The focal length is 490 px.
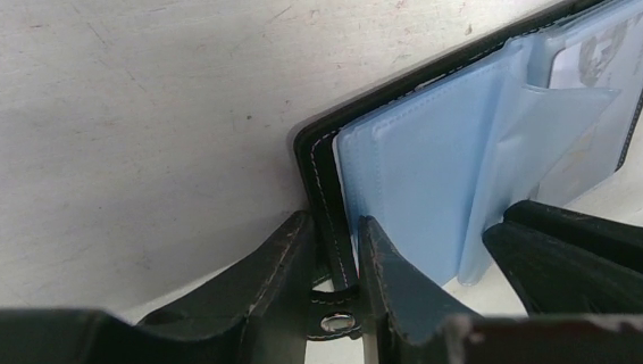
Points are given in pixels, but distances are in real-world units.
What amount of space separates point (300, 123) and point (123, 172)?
45mm

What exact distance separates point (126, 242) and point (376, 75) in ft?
0.26

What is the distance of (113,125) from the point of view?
10.8 cm

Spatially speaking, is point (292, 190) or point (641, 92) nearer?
point (292, 190)

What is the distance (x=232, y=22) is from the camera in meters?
0.11

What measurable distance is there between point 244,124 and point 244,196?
0.073ft

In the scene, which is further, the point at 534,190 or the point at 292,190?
the point at 534,190

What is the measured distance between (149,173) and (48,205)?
0.072 feet

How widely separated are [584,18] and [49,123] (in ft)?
0.50

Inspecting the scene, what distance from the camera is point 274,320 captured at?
84 millimetres

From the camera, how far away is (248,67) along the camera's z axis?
115mm

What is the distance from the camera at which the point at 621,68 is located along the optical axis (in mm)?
175

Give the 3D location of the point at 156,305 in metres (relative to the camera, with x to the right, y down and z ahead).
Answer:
(-0.047, 0.035, 0.143)

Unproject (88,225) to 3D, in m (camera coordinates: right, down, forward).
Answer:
(-0.055, 0.010, 0.119)

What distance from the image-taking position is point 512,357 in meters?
0.03

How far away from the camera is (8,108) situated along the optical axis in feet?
0.32

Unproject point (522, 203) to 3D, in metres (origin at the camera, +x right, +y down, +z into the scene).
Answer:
(0.076, 0.008, 0.182)

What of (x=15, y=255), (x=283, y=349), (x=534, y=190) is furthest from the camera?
(x=534, y=190)

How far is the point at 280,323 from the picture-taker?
8.9cm

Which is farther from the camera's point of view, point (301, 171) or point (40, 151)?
point (301, 171)

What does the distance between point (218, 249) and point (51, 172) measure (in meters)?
0.05

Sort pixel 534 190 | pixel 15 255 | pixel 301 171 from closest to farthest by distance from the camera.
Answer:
pixel 15 255, pixel 301 171, pixel 534 190

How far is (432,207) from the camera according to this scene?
166mm
